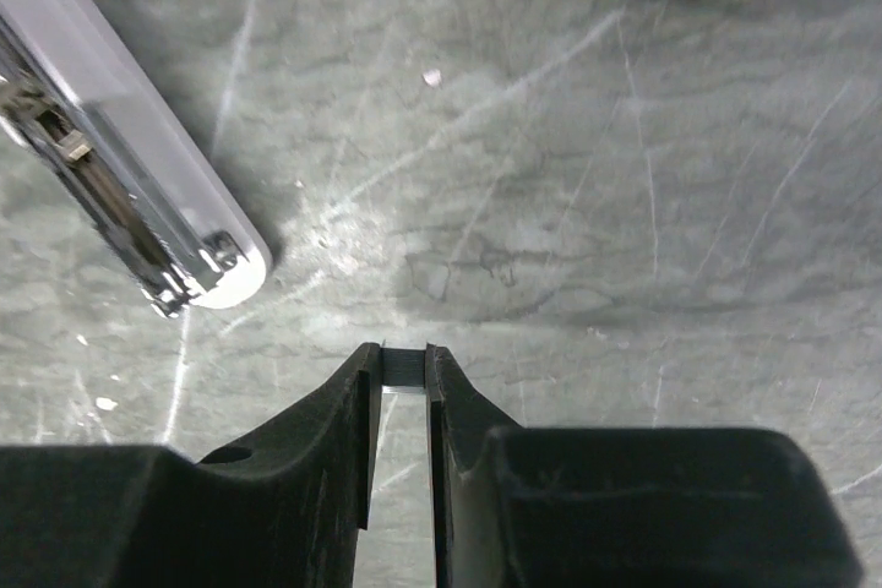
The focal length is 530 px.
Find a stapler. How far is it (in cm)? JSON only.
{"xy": [31, 55], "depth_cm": 11.7}
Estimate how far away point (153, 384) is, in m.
0.195
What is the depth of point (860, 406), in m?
0.162
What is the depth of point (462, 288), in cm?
16.1
